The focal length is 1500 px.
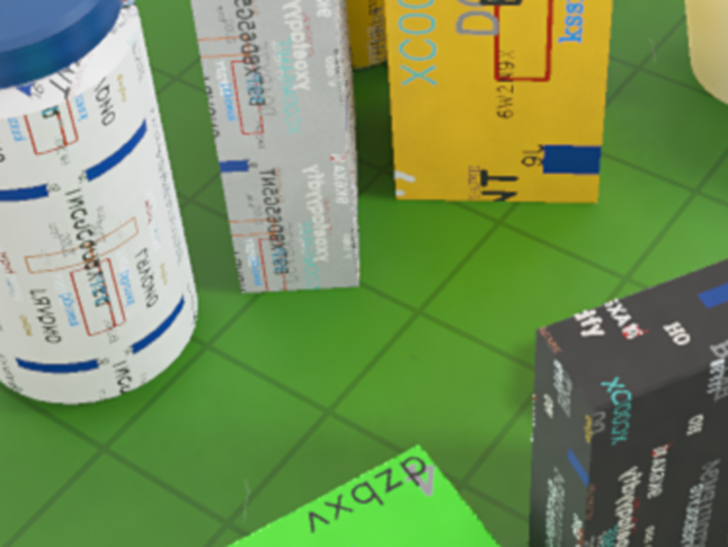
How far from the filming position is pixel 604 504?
0.365 metres

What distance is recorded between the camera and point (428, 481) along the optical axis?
15.90 inches

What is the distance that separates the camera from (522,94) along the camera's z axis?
48.1cm

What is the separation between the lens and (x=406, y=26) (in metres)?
0.465
